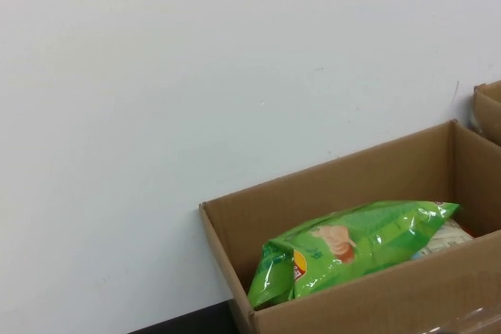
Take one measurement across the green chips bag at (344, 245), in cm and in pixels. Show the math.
True size: about 20.5 cm
Endpoints: (255, 275), (457, 208)
Apparent size = sqrt((457 - 255)^2 + (275 - 208)^2) = 213 px
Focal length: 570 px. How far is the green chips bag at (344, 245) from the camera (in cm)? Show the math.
Depth = focal length * true size / apparent size = 570 * 20.5 / 213 = 54.9 cm
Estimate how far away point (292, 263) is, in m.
0.55
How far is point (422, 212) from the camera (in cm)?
54.4
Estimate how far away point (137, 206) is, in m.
0.63
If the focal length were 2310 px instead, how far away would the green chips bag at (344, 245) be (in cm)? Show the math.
Depth = focal length * true size / apparent size = 2310 * 20.5 / 213 = 222.3 cm
